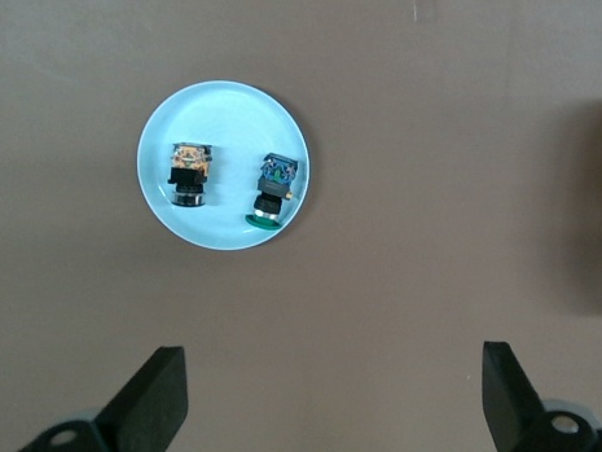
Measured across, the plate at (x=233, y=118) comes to 0.18 metres.
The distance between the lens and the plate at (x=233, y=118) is 0.55 metres.
